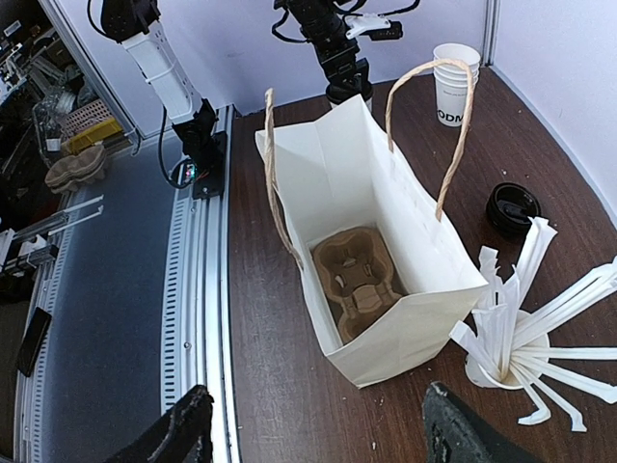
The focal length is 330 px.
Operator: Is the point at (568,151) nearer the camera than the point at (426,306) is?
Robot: no
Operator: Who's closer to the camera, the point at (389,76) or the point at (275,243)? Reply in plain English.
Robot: Of the point at (389,76) and the point at (275,243), nearest the camera position is the point at (275,243).
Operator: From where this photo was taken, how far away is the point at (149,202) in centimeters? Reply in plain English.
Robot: Along the camera's viewing axis, the point at (149,202) is 67.2cm out.
